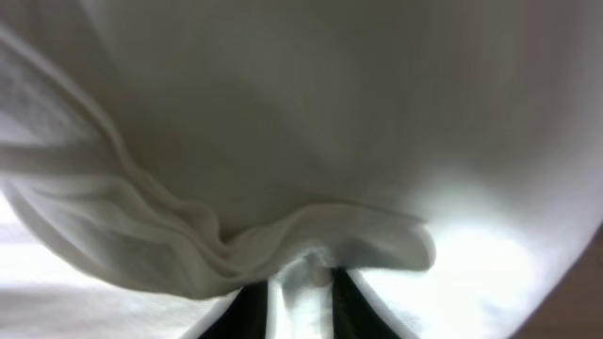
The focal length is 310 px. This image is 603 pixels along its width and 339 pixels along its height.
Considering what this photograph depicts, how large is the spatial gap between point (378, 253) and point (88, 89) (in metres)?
0.112

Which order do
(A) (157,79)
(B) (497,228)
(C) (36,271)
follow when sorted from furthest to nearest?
(B) (497,228)
(C) (36,271)
(A) (157,79)

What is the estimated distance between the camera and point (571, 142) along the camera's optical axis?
0.111 metres

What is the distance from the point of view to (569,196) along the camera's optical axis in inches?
4.90

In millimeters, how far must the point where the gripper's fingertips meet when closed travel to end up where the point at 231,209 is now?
32

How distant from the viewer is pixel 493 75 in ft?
0.310

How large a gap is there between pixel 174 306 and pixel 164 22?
10.7 centimetres

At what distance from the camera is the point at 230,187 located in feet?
0.332

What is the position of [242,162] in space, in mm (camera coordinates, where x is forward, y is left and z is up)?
(98, 18, 2)

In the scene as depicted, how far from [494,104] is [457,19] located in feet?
0.105

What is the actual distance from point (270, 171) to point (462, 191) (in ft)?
0.238

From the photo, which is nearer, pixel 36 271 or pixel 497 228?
pixel 36 271

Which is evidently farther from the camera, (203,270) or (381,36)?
(203,270)

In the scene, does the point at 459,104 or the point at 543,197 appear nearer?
the point at 459,104

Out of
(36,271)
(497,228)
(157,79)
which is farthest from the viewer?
(497,228)

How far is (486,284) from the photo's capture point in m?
0.147

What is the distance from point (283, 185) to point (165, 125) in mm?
41

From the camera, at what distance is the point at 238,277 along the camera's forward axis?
0.110m

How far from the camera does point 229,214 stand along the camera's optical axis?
10.5 cm

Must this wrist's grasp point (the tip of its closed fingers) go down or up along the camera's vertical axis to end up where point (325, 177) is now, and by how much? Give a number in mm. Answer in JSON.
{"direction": "up", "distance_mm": 32}

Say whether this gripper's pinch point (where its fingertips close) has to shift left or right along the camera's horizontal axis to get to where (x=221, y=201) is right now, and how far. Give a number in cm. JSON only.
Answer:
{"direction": "left", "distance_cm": 2.6}

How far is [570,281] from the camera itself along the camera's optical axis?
0.155 meters

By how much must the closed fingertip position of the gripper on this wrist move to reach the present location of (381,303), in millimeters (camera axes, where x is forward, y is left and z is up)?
(43, -38, -27)

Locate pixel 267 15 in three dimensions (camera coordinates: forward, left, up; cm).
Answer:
(7.7, 0.8, 3.9)

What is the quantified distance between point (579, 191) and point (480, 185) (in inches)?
1.84

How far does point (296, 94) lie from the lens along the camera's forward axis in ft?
0.294

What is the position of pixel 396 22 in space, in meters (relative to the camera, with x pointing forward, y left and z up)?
(0.083, -0.027, 0.040)
